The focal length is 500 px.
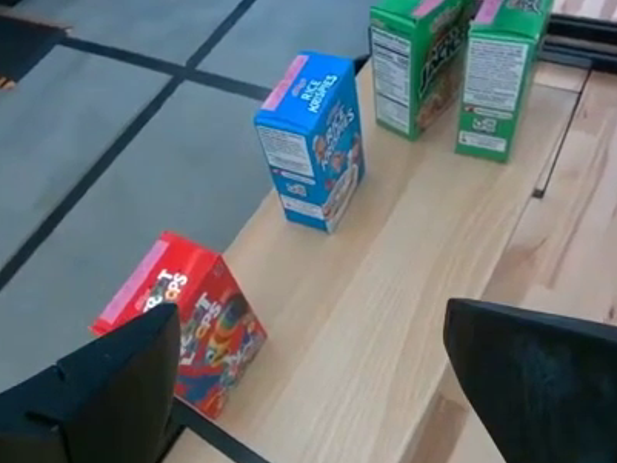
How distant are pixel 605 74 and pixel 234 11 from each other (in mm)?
2085

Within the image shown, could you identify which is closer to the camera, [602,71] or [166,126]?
[602,71]

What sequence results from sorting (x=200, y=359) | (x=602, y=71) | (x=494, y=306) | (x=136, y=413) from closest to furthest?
(x=136, y=413)
(x=494, y=306)
(x=200, y=359)
(x=602, y=71)

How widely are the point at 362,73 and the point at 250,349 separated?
31.2 cm

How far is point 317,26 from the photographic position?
7.325 ft

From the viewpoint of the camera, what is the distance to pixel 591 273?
522 mm

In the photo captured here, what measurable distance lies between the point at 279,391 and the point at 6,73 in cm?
276.5

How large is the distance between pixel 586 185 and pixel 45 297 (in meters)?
1.65

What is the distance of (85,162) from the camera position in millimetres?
1993

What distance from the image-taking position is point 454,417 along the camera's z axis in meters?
0.46

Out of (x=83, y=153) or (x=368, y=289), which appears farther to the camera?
(x=83, y=153)

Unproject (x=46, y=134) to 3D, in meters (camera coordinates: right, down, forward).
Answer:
(-1.171, -0.434, 2.131)

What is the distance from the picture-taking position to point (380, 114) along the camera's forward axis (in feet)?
1.51

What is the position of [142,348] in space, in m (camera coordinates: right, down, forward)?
(-0.028, 0.019, 0.080)

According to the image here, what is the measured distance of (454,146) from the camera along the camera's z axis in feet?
1.47

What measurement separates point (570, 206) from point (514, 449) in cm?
54.7

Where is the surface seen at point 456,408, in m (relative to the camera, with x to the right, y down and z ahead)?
(0.135, 0.163, 0.468)

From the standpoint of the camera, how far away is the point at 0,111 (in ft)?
7.47

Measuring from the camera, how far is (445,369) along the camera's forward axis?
0.34 metres

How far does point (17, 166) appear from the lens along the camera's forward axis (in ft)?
6.72

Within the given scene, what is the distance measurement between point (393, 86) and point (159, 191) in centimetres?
155.9

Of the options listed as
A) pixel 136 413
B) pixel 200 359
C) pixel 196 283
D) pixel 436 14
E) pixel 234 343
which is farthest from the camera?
pixel 436 14

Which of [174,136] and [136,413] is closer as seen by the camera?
[136,413]
